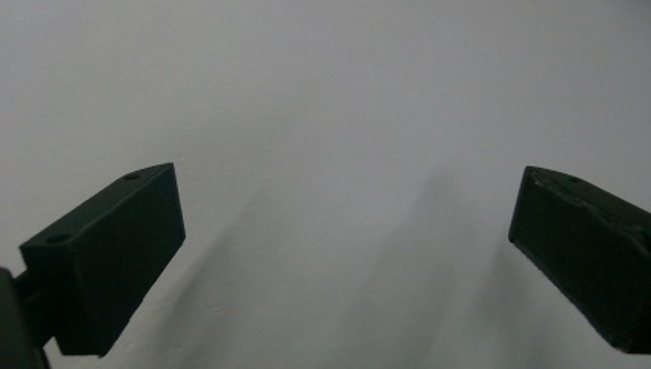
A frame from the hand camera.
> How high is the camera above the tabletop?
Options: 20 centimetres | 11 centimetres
11 centimetres
